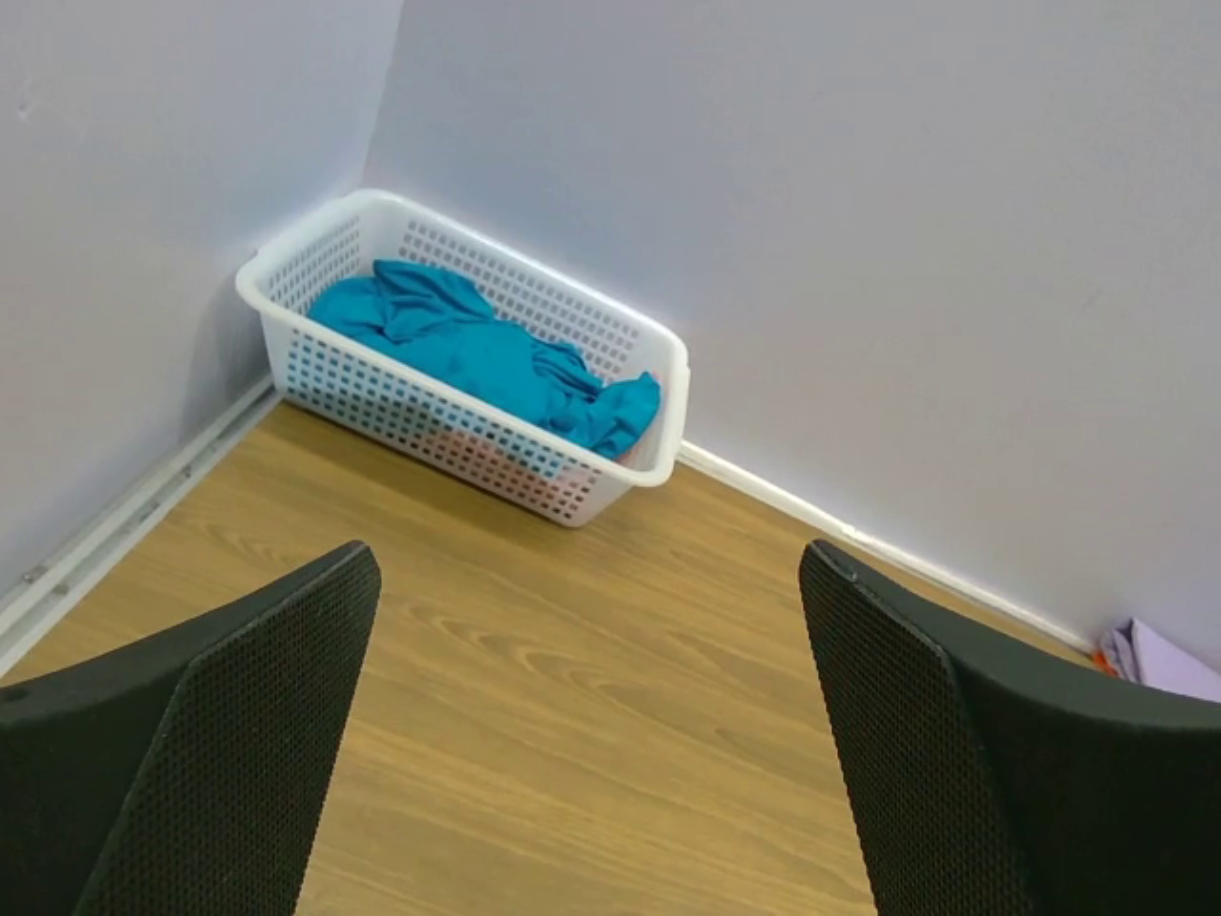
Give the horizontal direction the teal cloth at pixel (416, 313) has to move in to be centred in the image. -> right
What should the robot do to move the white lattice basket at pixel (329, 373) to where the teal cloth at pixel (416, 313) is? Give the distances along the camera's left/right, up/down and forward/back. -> right: 3 cm / up: 7 cm / forward: 13 cm
